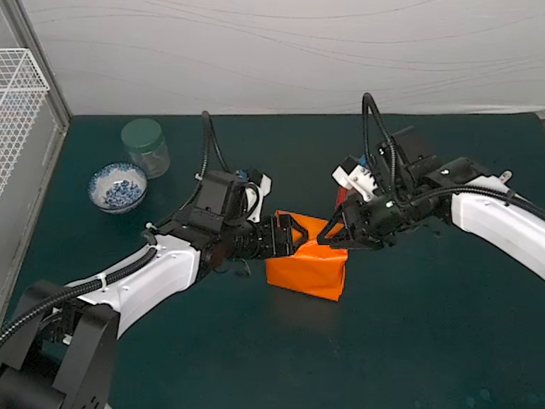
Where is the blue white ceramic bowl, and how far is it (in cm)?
(117, 187), 109.5 cm
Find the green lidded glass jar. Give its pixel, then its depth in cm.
(144, 139), 105.6 cm
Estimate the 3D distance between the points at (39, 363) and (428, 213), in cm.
46.0
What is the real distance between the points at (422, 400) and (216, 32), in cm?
80.6
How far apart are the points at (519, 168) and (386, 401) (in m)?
0.602
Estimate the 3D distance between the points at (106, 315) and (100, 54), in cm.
79.8
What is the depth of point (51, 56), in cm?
114.9
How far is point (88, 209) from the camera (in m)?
1.033
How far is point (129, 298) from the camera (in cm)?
51.5
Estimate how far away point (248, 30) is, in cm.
110.0
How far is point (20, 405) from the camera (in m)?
0.453
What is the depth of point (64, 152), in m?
1.189
